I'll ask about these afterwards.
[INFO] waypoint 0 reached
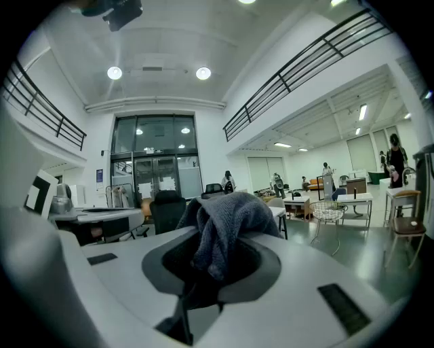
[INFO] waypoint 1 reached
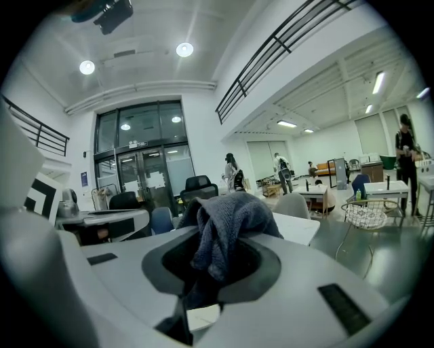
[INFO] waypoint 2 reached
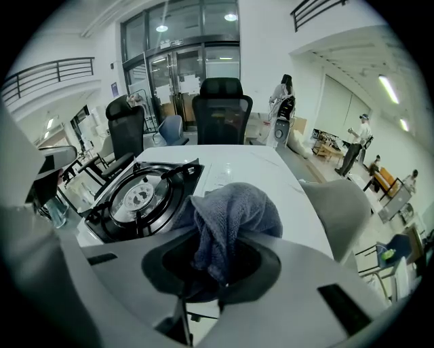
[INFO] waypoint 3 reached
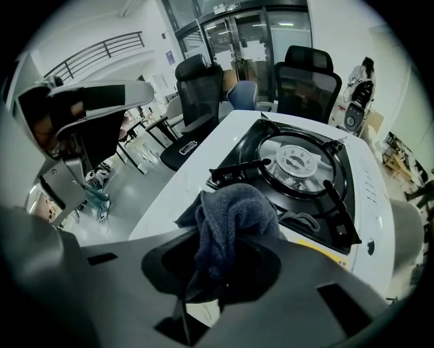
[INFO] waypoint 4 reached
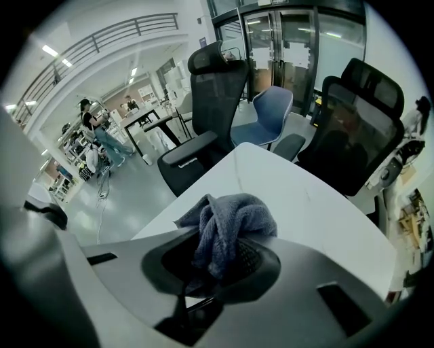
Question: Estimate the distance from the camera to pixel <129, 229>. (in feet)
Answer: 3.2 feet

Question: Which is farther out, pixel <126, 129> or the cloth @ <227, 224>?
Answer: pixel <126, 129>

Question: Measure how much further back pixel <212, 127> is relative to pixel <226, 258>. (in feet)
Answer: 2.0 feet

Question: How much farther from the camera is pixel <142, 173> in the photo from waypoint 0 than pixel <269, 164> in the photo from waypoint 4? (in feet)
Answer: 10.0 feet

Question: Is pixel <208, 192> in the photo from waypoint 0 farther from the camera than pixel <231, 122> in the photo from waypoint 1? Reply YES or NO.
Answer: NO

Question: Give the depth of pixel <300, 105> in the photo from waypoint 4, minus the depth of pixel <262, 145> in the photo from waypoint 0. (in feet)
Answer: -8.9 feet

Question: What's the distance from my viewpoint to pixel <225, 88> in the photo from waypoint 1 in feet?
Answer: 9.5 feet

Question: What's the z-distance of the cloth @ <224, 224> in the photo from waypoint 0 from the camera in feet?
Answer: 0.3 feet

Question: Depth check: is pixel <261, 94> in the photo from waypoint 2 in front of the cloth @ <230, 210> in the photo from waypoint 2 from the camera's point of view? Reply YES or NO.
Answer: NO

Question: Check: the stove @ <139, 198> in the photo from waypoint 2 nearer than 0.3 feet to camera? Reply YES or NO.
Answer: NO

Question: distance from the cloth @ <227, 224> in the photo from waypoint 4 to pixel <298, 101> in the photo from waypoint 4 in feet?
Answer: 10.1 feet

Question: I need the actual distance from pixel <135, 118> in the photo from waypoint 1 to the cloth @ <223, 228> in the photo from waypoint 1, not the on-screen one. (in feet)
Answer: 15.1 feet

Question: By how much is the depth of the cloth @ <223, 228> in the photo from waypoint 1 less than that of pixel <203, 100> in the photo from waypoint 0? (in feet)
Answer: 12.4 feet

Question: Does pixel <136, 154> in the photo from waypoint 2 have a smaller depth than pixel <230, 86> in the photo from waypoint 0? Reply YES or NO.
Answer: YES

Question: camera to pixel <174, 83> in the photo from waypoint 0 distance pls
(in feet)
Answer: 9.5 feet

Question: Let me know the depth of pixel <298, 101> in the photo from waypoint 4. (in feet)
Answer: 5.5 feet

